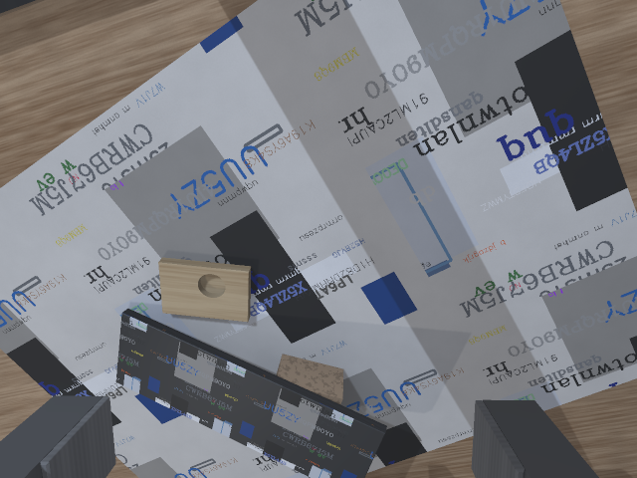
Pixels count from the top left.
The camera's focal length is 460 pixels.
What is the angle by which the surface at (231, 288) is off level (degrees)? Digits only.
0
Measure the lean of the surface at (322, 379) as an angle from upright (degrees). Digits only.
0
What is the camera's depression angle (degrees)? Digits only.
64
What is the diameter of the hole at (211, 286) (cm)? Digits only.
2
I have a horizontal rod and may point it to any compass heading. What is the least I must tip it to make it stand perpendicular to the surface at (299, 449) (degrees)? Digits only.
75
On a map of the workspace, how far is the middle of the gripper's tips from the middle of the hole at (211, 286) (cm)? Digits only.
13
